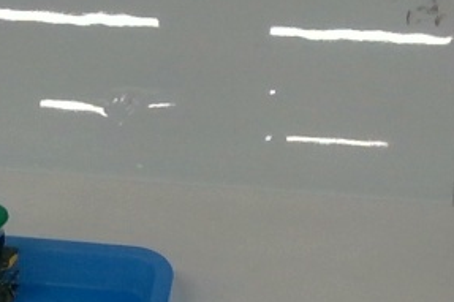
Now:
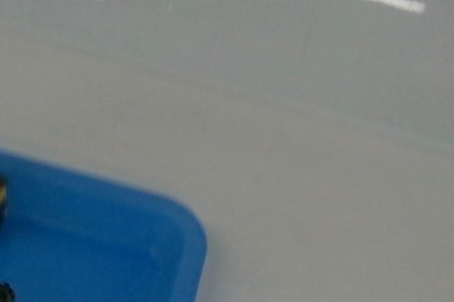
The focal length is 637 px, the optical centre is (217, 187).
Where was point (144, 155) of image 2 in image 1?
[121, 234]
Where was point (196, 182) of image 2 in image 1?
[164, 245]
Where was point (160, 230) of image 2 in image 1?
[137, 271]
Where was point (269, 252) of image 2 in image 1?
[227, 281]
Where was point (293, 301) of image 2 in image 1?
out of view
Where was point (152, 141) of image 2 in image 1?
[126, 224]
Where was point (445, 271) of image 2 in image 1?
[370, 274]
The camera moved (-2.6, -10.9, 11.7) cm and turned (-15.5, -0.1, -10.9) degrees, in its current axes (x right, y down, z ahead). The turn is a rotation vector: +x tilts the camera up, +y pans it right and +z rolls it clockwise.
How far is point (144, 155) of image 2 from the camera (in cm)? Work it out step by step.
In image 1: (121, 234)
Lens distortion: small
With the camera's turn undone = (121, 234) rotated by (15.5, 0.1, 10.9) degrees = (130, 41)
Shift in y = 41 - 155 = -114 px
Pixels from centre = 41 - 187 = -146 px
Depth = (focal length * move down - pixels from centre * move ahead) / shift = (637 * (-10.9) - (-146) * 11.7) / (-114) = (-6943.3 - (-1708.2)) / (-114) = -5235.1 / (-114) = 45.9 cm
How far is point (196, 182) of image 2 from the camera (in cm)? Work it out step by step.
In image 1: (164, 245)
Lens distortion: small
With the camera's turn undone = (164, 245) rotated by (15.5, 0.1, 10.9) degrees = (171, 61)
Shift in y = 61 - 182 = -121 px
Pixels from centre = 61 - 187 = -126 px
Depth = (focal length * move down - pixels from centre * move ahead) / shift = (637 * (-10.9) - (-126) * 11.7) / (-121) = (-6943.3 - (-1474.2)) / (-121) = -5469.1 / (-121) = 45.2 cm
